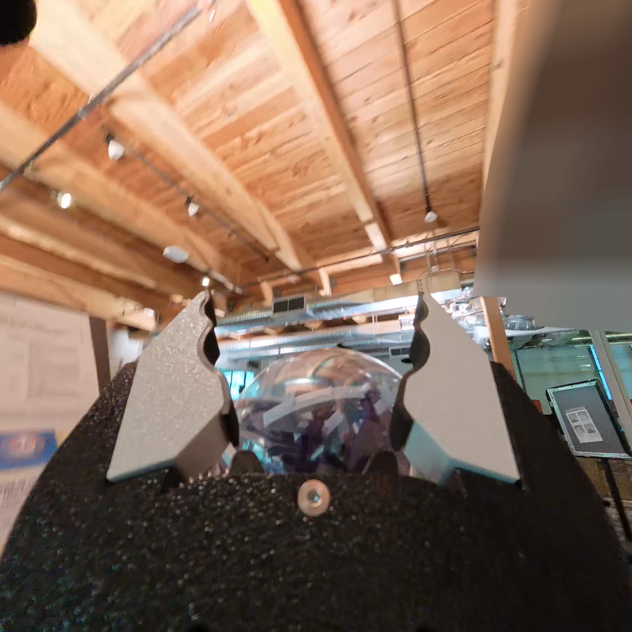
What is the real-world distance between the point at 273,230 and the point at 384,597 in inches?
141.12

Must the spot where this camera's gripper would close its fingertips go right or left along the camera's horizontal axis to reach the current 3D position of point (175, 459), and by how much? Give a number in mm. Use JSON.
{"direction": "left", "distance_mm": 31}

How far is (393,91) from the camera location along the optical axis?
2.091 metres

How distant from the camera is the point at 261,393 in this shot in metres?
0.197

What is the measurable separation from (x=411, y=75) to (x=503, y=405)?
8.978 ft

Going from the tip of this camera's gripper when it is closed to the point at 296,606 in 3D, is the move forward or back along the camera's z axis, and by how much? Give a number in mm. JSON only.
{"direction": "back", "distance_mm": 114}

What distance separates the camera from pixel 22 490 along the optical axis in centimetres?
26.4

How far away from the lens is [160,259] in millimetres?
4425

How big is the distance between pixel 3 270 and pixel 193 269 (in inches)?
123.13

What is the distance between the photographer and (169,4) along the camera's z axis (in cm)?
165.8

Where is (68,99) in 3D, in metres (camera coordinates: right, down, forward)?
(-2.037, -1.782, 2.184)

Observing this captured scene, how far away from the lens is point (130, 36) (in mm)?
1802

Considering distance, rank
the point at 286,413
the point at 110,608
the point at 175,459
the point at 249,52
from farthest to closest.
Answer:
the point at 249,52 → the point at 286,413 → the point at 175,459 → the point at 110,608

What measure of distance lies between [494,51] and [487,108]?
1.531 feet

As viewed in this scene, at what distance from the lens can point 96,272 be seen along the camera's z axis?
15.807ft

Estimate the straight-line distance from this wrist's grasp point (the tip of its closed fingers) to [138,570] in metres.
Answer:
0.127

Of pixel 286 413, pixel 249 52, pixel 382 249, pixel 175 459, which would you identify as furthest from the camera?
pixel 382 249

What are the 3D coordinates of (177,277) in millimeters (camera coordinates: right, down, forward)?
(-2546, -698, 4866)

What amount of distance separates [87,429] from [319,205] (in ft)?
11.387

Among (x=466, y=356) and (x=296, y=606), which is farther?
(x=466, y=356)

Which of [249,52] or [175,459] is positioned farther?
[249,52]

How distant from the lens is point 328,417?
17.1 cm

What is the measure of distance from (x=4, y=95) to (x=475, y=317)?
20.486 feet

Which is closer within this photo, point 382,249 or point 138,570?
point 138,570

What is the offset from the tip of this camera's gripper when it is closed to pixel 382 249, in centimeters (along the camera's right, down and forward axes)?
(85.7, -84.7, 327.2)

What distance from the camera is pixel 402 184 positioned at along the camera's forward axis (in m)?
2.934

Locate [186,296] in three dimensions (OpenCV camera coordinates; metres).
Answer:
(-2.428, -0.366, 4.958)
